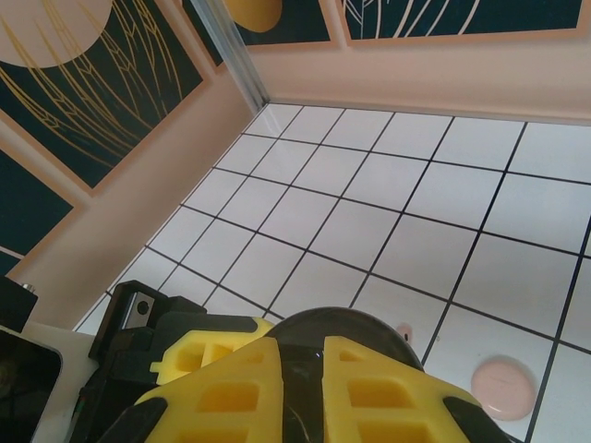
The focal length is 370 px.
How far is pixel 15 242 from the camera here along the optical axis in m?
0.560

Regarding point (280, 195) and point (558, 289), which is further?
point (280, 195)

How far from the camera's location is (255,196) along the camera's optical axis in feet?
2.067

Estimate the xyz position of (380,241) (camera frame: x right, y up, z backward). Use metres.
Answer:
(0.112, -0.021, -0.479)

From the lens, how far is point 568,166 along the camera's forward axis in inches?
17.48

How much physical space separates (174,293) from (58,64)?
39.1cm

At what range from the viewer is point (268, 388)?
6.7 cm

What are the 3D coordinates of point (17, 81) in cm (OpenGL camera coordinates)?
(-39.8, 20.6, -51.7)

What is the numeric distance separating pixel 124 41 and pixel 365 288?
565 millimetres

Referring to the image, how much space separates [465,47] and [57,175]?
25.70 inches

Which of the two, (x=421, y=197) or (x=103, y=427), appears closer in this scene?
(x=103, y=427)

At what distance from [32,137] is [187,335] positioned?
1.890 feet

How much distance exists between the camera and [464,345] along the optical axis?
0.367 meters

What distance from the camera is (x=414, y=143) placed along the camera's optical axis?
56.5cm

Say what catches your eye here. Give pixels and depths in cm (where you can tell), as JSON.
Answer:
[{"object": "pink earbud", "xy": [404, 330]}, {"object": "pale pink round case", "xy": [503, 389], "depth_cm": 31.6}]

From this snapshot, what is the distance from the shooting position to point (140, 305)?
0.523 ft

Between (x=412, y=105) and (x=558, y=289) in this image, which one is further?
(x=412, y=105)

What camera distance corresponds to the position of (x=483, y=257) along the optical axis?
416mm
